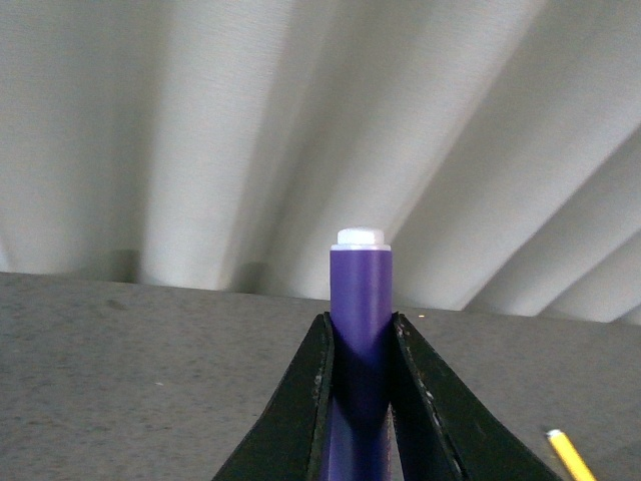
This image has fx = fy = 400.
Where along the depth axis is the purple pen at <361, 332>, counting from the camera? 88 mm
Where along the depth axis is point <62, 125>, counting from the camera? 267 mm
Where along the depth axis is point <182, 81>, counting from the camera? 254 mm
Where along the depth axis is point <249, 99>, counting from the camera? 256 mm
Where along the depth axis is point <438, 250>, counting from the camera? 446 mm
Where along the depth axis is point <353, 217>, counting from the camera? 366 mm
